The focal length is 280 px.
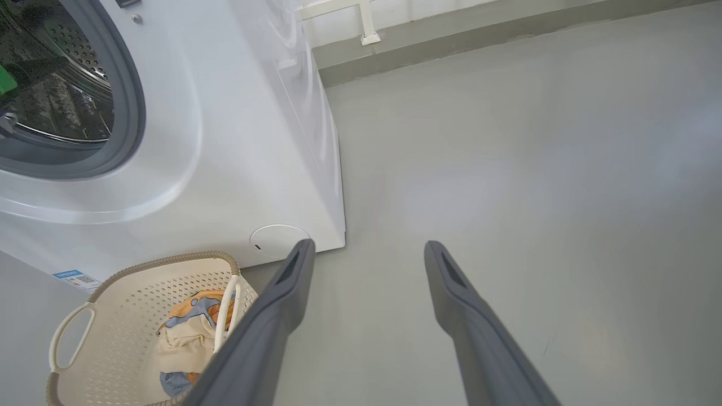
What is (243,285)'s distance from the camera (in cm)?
41.0

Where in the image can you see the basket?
(140, 276)

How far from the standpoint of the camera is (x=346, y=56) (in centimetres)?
100.3

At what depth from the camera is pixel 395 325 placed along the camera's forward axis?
0.435 metres

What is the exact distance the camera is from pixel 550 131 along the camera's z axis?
636 mm

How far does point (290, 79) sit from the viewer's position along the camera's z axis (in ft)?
1.255

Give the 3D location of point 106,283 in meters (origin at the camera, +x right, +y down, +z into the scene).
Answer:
(-0.416, 0.137, 0.449)

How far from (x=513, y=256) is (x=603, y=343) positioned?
16.0cm

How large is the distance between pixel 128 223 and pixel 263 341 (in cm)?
48.9

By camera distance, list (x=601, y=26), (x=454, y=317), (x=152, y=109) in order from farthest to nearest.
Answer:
(x=601, y=26), (x=152, y=109), (x=454, y=317)

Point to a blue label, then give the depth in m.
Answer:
(76, 277), 0.518 m

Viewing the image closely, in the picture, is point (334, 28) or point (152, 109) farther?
point (334, 28)

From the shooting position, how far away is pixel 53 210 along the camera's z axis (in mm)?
404

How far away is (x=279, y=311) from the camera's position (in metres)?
0.072

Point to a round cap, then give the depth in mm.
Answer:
(280, 239), 489 mm

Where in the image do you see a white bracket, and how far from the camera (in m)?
(366, 28), 0.994 m

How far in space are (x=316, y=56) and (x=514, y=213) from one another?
906 mm

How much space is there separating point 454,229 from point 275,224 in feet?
1.058

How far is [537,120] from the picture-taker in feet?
2.197

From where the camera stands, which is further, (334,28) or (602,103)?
(334,28)

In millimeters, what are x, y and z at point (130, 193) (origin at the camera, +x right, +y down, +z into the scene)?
(-334, -11, 402)
